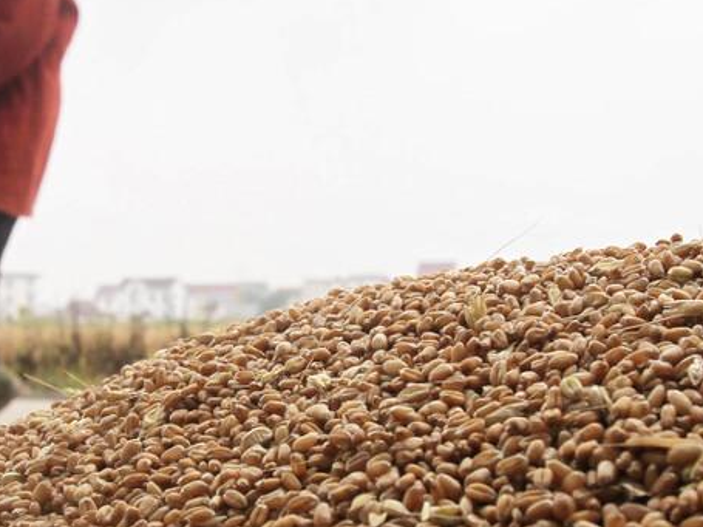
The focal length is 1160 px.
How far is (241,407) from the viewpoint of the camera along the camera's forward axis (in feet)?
3.73

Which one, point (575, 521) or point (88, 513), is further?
point (88, 513)

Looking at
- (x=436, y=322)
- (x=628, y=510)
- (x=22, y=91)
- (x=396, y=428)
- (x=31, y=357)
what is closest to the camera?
(x=628, y=510)

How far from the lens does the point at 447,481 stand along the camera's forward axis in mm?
885

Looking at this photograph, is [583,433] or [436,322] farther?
[436,322]

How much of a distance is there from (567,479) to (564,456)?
38 millimetres

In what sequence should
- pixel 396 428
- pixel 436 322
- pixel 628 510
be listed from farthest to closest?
1. pixel 436 322
2. pixel 396 428
3. pixel 628 510

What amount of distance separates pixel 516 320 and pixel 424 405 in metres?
0.17

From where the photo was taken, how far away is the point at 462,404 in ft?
3.31

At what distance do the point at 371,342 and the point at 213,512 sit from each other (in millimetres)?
295

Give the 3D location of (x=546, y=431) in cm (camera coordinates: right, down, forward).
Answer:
(16, 14, 92)

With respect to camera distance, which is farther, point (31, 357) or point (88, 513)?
point (31, 357)

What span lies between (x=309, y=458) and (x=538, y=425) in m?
0.20

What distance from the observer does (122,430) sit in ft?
3.89

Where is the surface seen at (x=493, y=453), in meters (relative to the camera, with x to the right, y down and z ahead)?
(0.11, 0.15, 0.91)

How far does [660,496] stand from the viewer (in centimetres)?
82

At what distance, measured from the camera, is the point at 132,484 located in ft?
3.45

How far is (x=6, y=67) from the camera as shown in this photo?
110 inches

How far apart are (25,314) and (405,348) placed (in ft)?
11.8

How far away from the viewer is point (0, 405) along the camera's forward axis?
3015 millimetres

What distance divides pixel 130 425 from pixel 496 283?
0.41 m

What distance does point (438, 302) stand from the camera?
1.26 m

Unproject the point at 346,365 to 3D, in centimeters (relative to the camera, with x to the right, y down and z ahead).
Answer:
(0, 10, 116)
